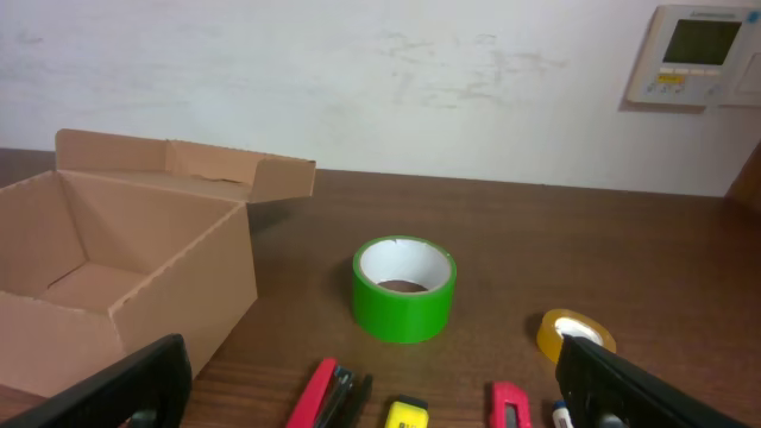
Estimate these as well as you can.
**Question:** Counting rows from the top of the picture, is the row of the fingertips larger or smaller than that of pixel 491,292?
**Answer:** larger

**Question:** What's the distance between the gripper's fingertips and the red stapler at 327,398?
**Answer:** 7.2 inches

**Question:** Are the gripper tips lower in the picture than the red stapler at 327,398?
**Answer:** no

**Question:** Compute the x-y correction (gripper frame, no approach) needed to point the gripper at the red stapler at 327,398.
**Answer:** 1.3 inches left, then 5.7 inches down

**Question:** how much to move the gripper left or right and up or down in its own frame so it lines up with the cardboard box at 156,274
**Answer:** 5.1 inches left, then 2.1 inches down

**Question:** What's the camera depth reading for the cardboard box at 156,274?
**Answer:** 8.7 inches

